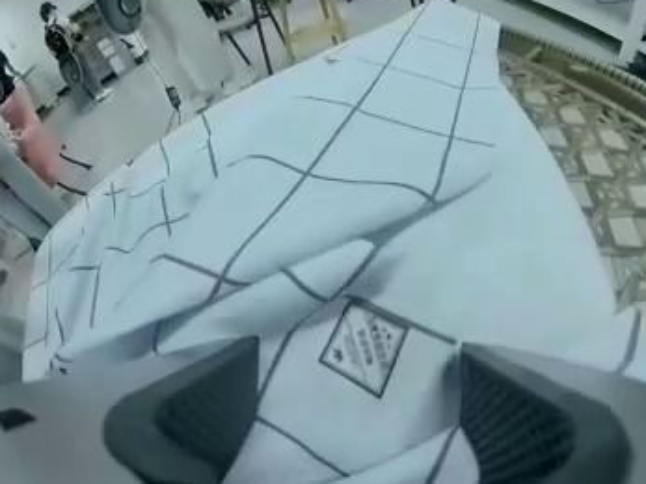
Operator: Not the length, the width: how wide is the sewn label?
a. 2.4in
b. 0.4in
c. 1.3in
d. 0.7in
Robot: c.
Operator: At what distance from the camera does the sewn label appear?
a. 5.1in
b. 2.4in
Robot: a.
